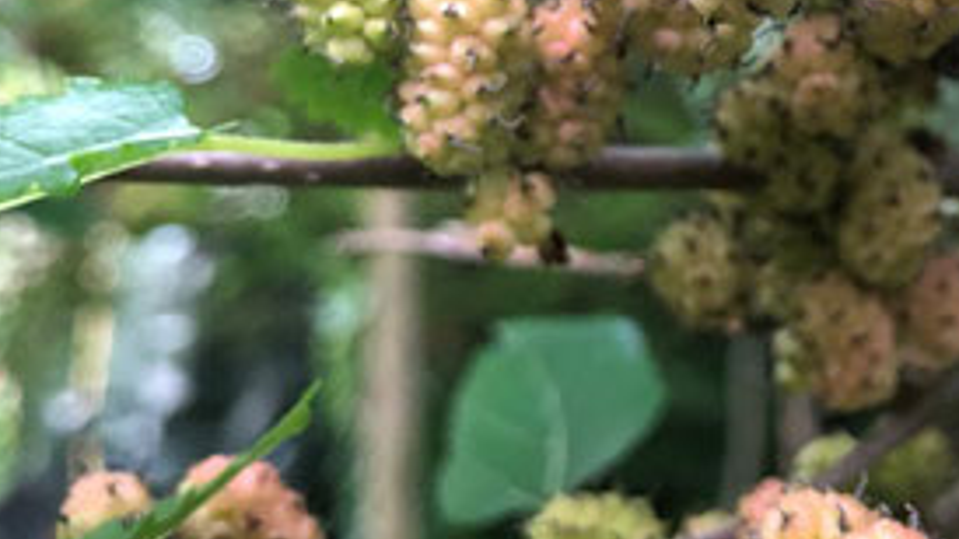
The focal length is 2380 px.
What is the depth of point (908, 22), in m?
0.20
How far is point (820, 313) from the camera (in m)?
0.23
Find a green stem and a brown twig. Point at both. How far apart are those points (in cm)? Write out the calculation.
Green stem: pixel (292, 148), depth ~ 20.8 cm
Brown twig: pixel (586, 180), depth ~ 21.8 cm
Gap across the image ~ 2.5 cm
Depth gap = 21.8 - 20.8 = 1.0 cm
Distance = sqrt(gap across the image**2 + depth gap**2) = sqrt(2.5**2 + 1.0**2) = 2.7 cm
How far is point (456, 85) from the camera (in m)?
0.20
